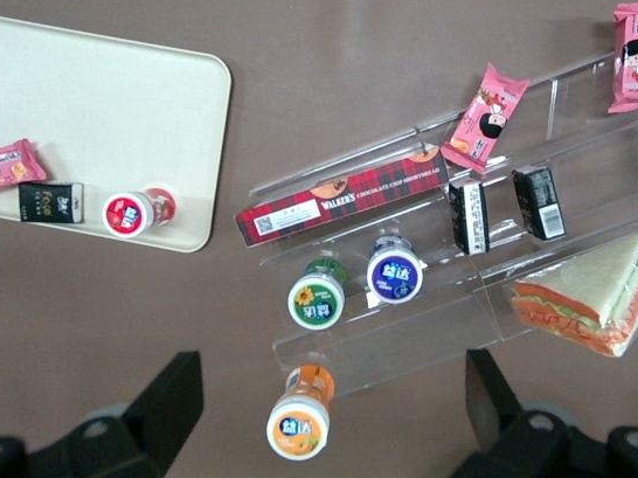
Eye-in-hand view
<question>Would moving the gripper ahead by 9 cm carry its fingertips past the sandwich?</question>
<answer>no</answer>
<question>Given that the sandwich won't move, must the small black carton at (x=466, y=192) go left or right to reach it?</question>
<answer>right</answer>
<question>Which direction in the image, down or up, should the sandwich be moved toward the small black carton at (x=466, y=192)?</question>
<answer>up</answer>
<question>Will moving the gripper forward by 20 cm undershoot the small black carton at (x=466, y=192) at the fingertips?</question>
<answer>yes</answer>
